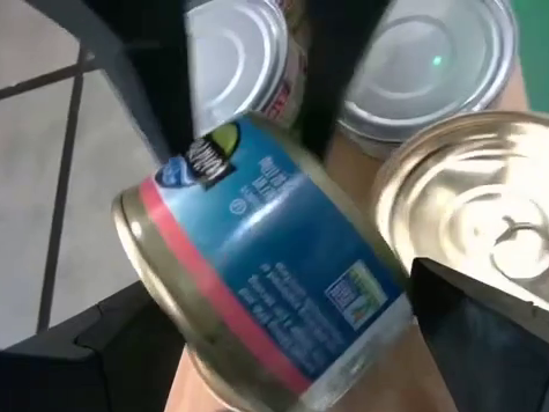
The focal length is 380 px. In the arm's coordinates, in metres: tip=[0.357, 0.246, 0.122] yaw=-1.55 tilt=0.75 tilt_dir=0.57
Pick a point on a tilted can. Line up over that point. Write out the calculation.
Tilted can: pixel (271, 272)
Going straight down, the gripper lands at: (307, 276)
Offset right in the image ≈ 0.004 m
Offset up in the image ≈ -0.002 m
Image right, in the arm's axes = (cos(yaw), sin(yaw)) = (cos(-1.55), sin(-1.55)) = (0.021, -1.000)
Image up, in the arm's axes = (-sin(yaw), cos(yaw)) = (1.000, 0.021)
Move = offset right · image right + offset up · image up = 0.004 · (0.021, -1.000) + (-0.002) · (1.000, 0.021) = (-0.002, -0.004) m
New position = tip + move = (0.357, 0.246) + (-0.002, -0.004) = (0.355, 0.242) m
Length of the move = √((-0.002)² + (-0.004)²) = 0.004 m
Already lined up (within 0.02 m)? 0.004 < 0.02, so yes
